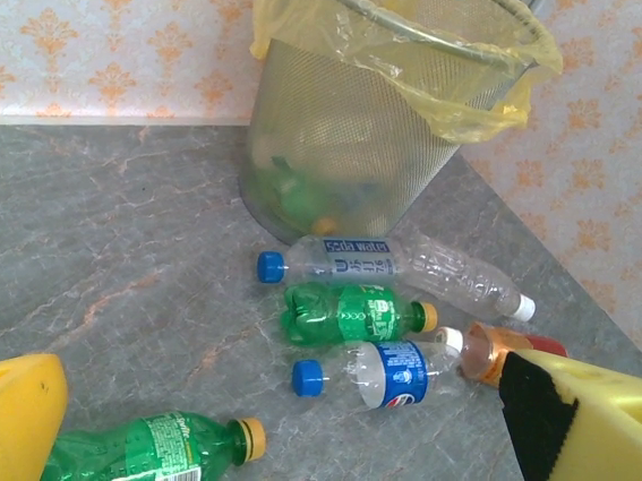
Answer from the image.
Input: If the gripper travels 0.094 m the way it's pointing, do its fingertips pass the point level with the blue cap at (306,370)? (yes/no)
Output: no
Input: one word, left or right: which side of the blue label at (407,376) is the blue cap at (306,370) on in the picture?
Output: left
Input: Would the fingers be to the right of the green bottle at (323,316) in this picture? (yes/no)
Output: no
